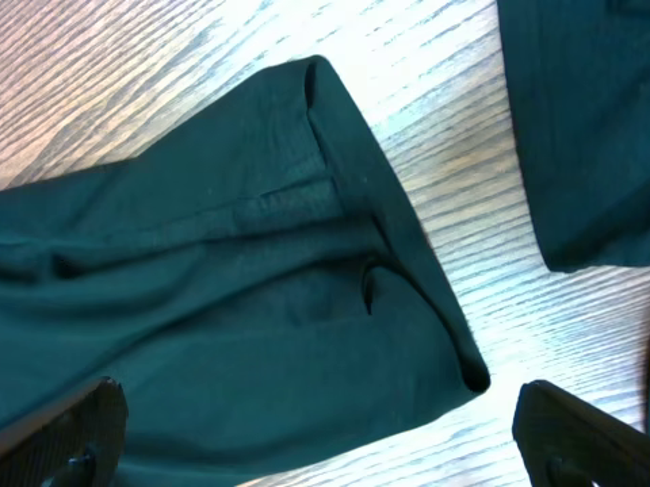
Quick check: fingertips to the dark cloth near (210, 271), along the approach axis, how far? Tell me briefly.
Answer:
Still 16.8 centimetres.
Is the gripper more to the left than the dark cloth near (210, 271) is? Return a boolean.
Answer:
false
